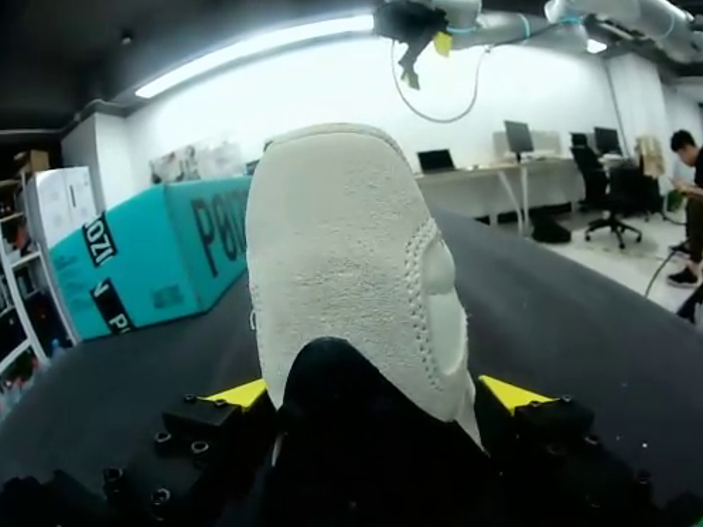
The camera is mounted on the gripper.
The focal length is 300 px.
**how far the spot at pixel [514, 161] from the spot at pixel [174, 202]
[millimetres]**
3307 millimetres or so.

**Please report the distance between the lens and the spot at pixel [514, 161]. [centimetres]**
The spot at pixel [514, 161] sits about 275.8 centimetres away.

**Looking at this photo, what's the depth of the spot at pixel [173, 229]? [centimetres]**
Roughly 28.8 centimetres.

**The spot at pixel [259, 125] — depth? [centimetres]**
286.9 centimetres.

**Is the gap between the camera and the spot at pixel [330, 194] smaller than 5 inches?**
yep

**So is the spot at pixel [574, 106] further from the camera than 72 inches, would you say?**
yep

